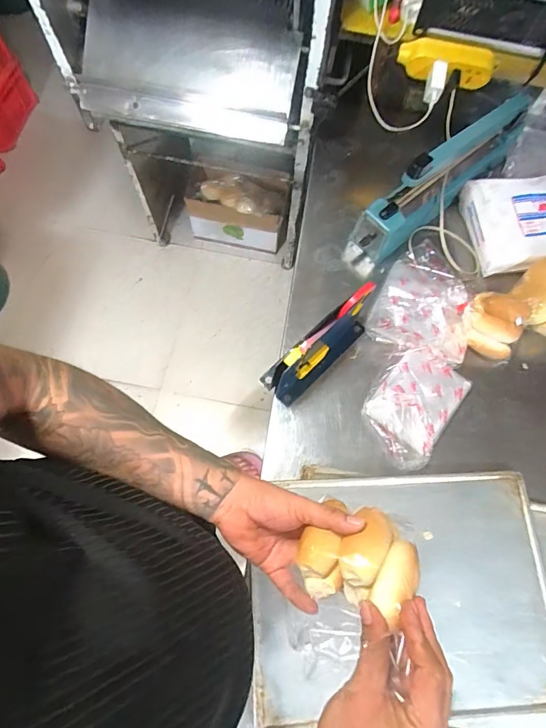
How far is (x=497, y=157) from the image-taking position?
0.81 meters

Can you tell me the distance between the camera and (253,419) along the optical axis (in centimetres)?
139.8

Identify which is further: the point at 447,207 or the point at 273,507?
the point at 447,207

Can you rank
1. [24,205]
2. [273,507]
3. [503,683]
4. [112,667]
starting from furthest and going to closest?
[24,205] > [503,683] > [273,507] > [112,667]

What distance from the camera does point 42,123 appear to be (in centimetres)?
168.8

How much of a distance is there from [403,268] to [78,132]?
1.58 meters

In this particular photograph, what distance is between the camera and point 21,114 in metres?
1.61

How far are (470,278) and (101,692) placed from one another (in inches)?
31.36

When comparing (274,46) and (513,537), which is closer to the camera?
(513,537)

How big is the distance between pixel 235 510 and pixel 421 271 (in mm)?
570

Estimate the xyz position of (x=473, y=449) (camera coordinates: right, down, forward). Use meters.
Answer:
(0.334, 0.144, 0.688)

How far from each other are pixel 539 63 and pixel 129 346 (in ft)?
4.34

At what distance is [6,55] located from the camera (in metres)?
1.52

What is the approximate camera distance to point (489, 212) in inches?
30.26

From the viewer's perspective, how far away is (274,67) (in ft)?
2.72

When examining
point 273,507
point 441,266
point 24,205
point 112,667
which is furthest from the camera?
point 24,205

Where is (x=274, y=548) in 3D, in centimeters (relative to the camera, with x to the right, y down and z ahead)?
(0.2, 19.1, 42.8)

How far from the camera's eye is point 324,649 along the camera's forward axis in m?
0.57

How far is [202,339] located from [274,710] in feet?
3.63

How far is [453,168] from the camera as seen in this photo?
0.75m

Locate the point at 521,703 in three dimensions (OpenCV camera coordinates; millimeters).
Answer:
(342, 469, 569)

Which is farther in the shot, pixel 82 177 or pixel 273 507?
pixel 82 177

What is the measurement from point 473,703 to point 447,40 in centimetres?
100.7
